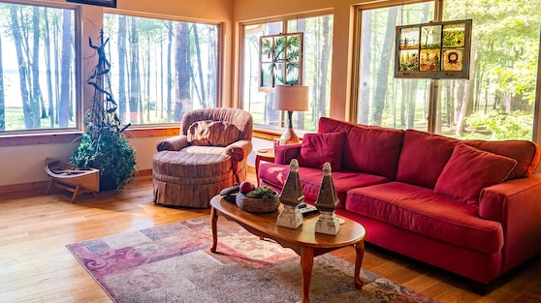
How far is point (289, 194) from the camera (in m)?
2.45
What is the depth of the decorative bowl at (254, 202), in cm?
271.4
